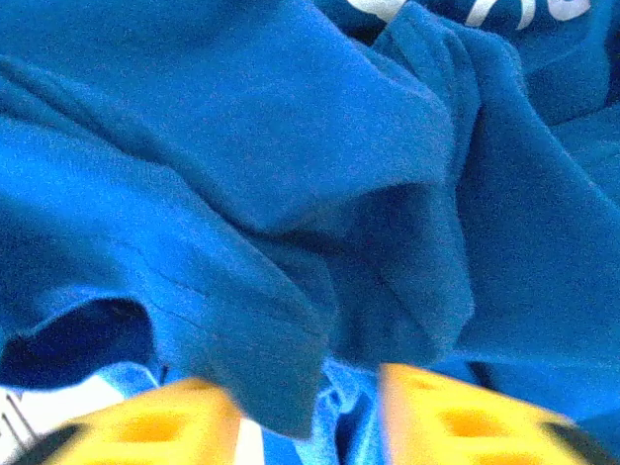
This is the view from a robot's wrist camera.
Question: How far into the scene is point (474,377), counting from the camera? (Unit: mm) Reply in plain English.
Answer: In camera coordinates, point (474,377) has a depth of 155 mm.

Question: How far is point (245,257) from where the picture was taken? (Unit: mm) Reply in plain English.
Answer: Point (245,257) is at a depth of 70 mm.

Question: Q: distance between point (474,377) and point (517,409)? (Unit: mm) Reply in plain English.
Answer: The distance from point (474,377) to point (517,409) is 96 mm.

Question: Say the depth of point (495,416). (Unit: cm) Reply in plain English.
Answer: Looking through the camera, point (495,416) is about 6.8 cm away.

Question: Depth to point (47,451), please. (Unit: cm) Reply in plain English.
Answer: The distance from the camera to point (47,451) is 5.6 cm.

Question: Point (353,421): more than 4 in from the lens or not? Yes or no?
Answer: yes

